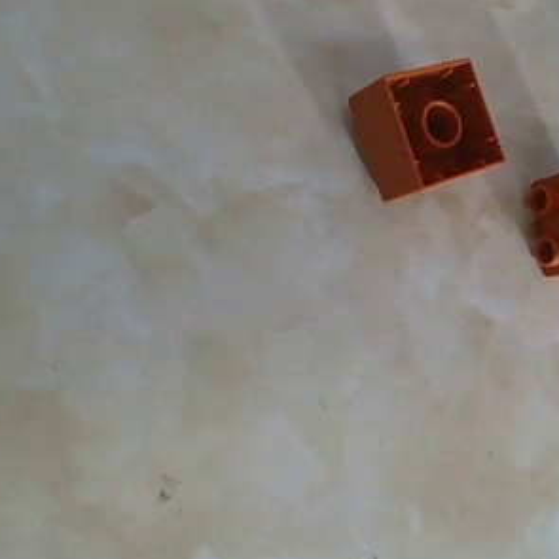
What's the orange-brown lego at column 425, row 129's width? Reply in plain English. Roughly 38 mm.
